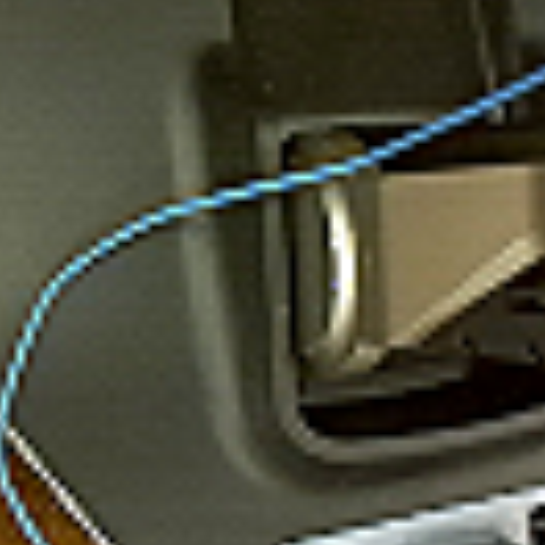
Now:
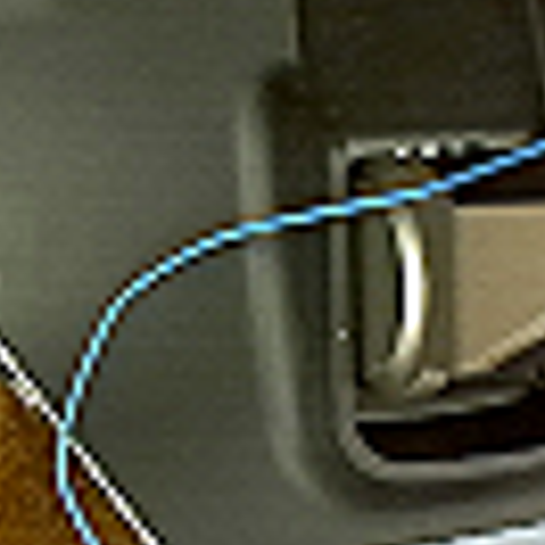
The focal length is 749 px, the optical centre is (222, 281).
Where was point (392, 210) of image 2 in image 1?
[323, 185]
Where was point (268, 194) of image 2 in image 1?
[202, 174]
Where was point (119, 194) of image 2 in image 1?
[50, 178]
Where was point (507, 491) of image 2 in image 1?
[453, 467]
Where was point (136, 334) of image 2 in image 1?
[70, 319]
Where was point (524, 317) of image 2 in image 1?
[449, 285]
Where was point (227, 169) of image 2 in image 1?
[160, 150]
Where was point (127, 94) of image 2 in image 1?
[56, 77]
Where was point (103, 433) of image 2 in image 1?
[41, 424]
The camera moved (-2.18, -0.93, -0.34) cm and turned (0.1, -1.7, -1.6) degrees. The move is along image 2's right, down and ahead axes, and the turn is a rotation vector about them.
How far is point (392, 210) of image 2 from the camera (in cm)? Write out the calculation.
Same point in image 1: (323, 185)
Lens distortion: small
Without the rotation = (323, 185) rotated by (-0.1, 1.7, 1.6) degrees = (348, 189)
Shift in x = 348 - 392 = -44 px
Pixels from centre = 348 - 222 = 126 px
Depth = (focal length · move right - pixels from centre · move ahead) / shift = (749 · (-2.18) - 126 · (-0.34)) / (-44) = (-1632.82 - (-42.84)) / (-44) = -1589.98 / (-44) = 36.1 cm
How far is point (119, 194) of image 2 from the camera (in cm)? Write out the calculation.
Same point in image 1: (50, 178)
Lens distortion: small
Without the rotation = (50, 178) rotated by (-0.1, 1.7, 1.6) degrees = (76, 176)
Shift in x = 76 - 119 = -43 px
Pixels from centre = 76 - 222 = -146 px
Depth = (focal length · move right - pixels from centre · move ahead) / shift = (749 · (-2.18) - (-146) · (-0.34)) / (-43) = (-1632.82 - 49.64) / (-43) = -1682.46 / (-43) = 39.1 cm
